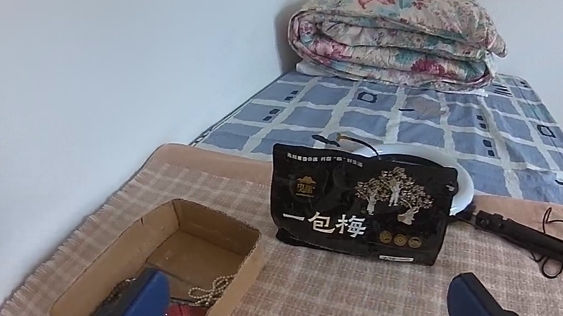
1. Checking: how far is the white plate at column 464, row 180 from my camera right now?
565 millimeters.
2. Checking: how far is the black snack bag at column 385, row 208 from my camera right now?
423 millimeters.
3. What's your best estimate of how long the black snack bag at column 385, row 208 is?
235 millimeters.
